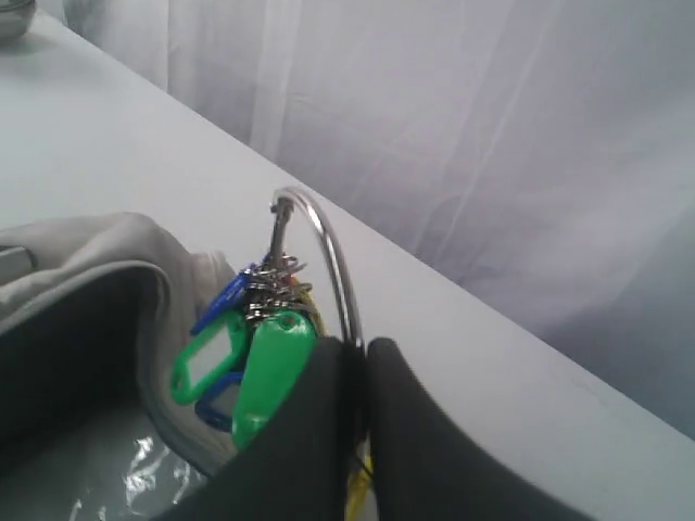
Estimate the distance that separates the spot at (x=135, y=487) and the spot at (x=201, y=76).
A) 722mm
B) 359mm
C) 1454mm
A
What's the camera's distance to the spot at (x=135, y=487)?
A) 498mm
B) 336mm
B
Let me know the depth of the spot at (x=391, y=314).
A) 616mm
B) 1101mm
A
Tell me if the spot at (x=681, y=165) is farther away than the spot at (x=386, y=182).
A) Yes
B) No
B
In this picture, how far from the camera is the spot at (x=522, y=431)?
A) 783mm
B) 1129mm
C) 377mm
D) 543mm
D
